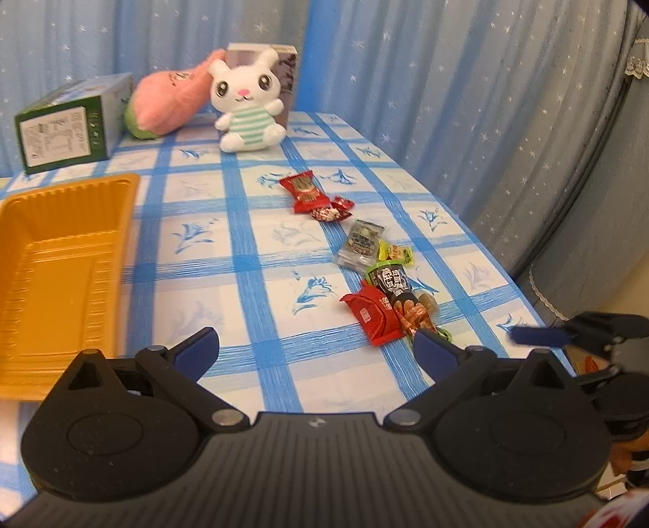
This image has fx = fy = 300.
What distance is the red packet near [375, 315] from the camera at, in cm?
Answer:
28.1 centimetres
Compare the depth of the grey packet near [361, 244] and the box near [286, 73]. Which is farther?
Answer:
The box
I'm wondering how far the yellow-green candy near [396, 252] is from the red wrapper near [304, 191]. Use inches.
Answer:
5.7 inches
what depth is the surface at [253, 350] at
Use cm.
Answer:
25.4 centimetres
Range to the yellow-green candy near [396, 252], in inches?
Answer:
14.4 inches
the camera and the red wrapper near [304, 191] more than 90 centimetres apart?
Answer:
No
